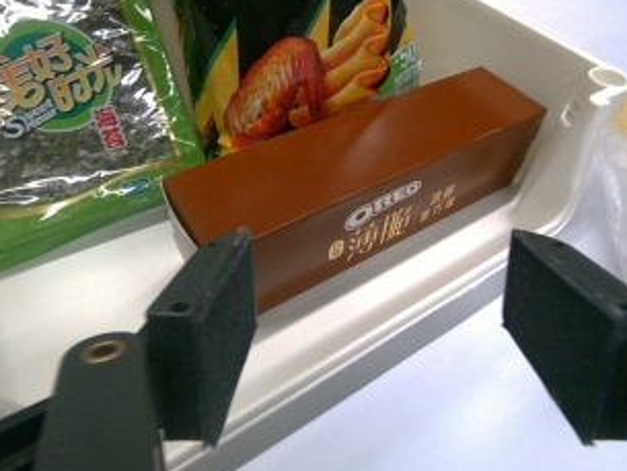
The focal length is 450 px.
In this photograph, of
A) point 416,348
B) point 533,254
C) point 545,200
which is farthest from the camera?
point 545,200

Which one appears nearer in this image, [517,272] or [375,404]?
[517,272]

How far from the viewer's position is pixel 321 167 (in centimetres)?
18.5

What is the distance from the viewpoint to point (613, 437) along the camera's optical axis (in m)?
0.070

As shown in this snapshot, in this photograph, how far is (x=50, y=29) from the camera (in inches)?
8.12

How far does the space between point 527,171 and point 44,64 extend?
0.253 meters

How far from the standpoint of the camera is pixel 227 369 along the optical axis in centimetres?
8.4

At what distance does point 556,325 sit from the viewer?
79 millimetres

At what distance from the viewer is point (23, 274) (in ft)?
0.706

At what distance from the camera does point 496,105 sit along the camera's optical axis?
0.713 feet

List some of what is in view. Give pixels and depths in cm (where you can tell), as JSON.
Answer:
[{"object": "white tray", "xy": [475, 268]}, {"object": "brown box", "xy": [352, 202], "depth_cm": 17.9}]

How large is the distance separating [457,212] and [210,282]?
0.191m

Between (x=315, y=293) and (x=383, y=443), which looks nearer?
(x=383, y=443)

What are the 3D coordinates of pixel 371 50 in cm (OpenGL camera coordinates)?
(2.9, 9.1, -21.8)

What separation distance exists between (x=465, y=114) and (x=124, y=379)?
19.6 cm

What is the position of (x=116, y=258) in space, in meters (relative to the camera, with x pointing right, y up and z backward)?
(-0.096, -0.011, -0.222)

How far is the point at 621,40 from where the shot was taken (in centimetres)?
38.7

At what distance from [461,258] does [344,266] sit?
6.2 cm
